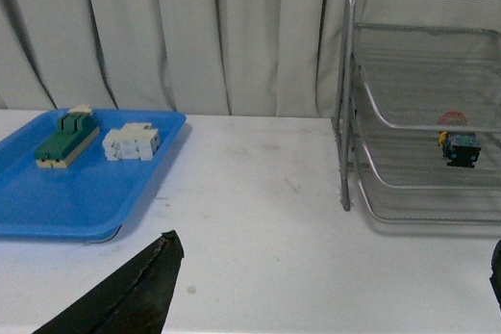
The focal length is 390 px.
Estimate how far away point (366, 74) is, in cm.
46.0
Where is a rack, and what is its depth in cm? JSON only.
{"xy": [450, 74], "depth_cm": 68.2}
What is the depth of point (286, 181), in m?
0.571
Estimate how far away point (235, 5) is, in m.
0.614
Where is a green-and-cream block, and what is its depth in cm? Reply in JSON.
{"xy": [68, 137], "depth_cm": 61.0}
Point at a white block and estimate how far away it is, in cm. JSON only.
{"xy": [131, 143], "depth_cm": 58.4}
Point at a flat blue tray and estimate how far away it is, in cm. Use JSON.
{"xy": [76, 190], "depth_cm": 53.9}
